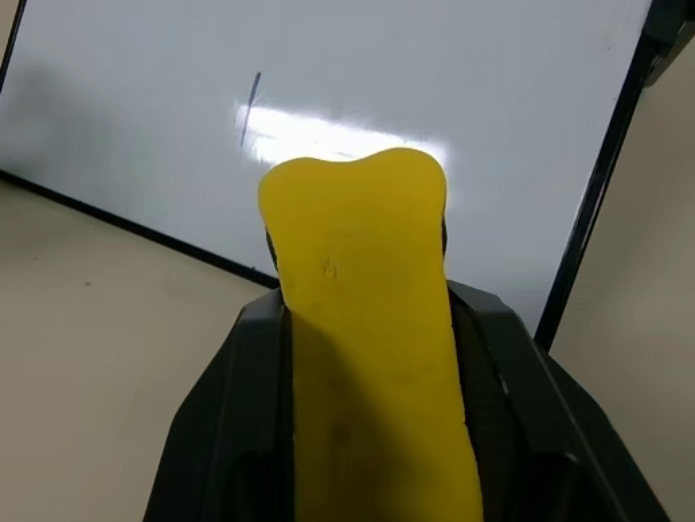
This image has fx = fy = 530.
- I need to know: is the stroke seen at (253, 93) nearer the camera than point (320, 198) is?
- no
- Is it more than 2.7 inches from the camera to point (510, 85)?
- yes
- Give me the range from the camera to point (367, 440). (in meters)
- ~0.079 meters
